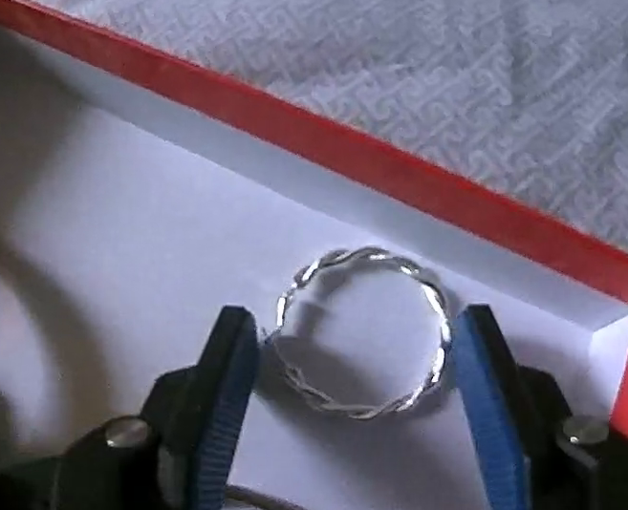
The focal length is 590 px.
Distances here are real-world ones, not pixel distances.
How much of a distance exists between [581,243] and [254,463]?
8.0 cm

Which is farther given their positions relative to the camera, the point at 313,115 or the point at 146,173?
the point at 146,173

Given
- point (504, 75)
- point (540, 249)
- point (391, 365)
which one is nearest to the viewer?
point (540, 249)

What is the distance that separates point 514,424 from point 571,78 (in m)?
0.107

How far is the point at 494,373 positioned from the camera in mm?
94

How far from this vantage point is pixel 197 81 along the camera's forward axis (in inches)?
4.54

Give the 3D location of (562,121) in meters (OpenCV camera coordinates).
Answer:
(0.066, -0.034, 0.142)

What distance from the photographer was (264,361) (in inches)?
5.05

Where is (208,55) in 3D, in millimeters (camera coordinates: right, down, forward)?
(-30, -55, 155)

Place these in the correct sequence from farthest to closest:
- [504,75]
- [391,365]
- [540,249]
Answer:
[504,75], [391,365], [540,249]

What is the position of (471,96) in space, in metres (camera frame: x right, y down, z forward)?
(0.041, -0.041, 0.146)

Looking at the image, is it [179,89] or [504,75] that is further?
[504,75]

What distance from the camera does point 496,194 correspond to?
0.100 meters

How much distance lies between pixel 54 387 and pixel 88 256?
0.110 ft

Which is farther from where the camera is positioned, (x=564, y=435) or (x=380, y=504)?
(x=380, y=504)

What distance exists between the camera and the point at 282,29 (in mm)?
155

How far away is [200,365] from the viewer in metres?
0.102

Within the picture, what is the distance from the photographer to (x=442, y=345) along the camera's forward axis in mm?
125

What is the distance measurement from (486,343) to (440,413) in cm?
2.6

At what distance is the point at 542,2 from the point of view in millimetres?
157

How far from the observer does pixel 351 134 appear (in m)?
0.106

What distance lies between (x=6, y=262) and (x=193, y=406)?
80mm

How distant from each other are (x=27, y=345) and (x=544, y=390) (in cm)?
11.5
